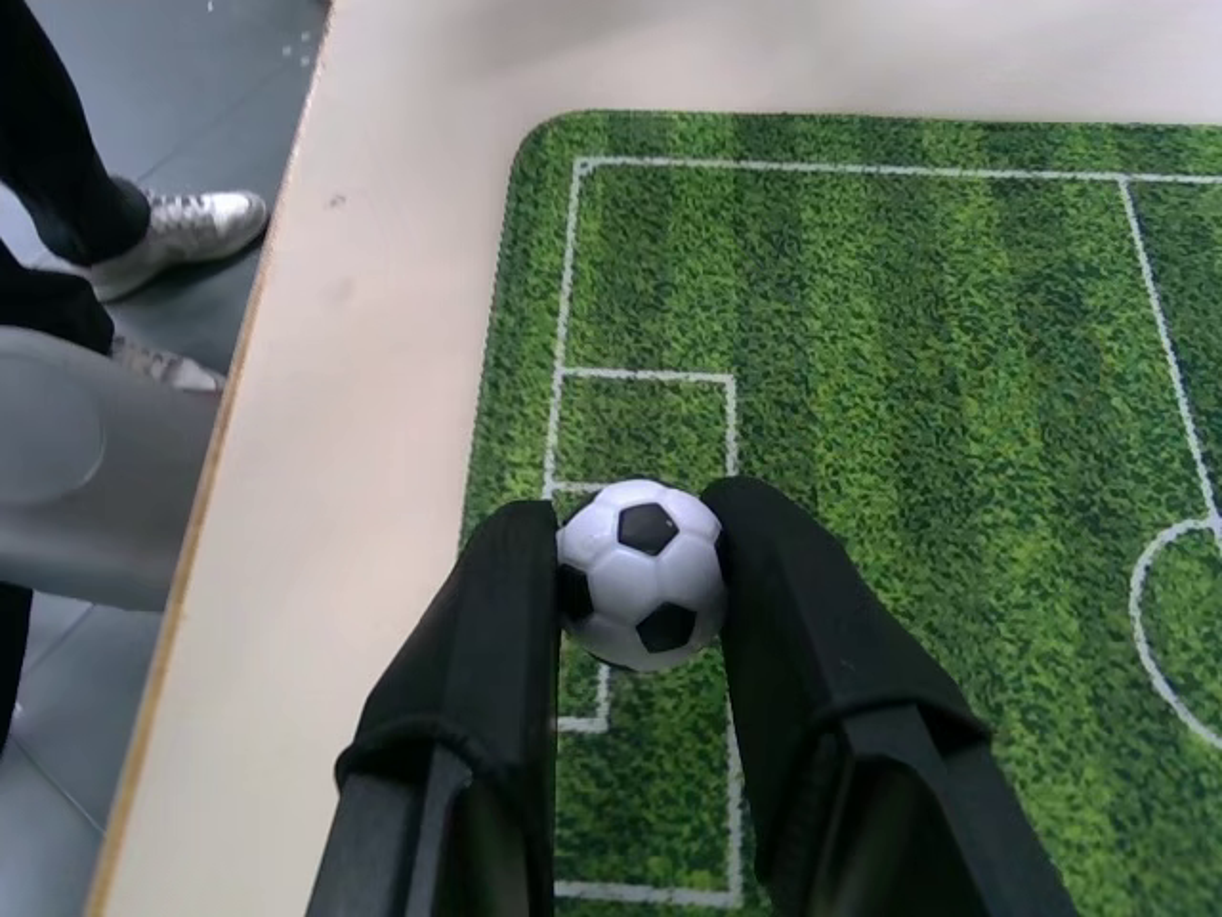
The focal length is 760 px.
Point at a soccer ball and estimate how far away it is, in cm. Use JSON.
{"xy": [642, 587], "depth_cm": 8.2}
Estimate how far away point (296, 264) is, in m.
0.14
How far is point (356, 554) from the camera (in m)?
0.12
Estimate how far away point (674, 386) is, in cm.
12.7
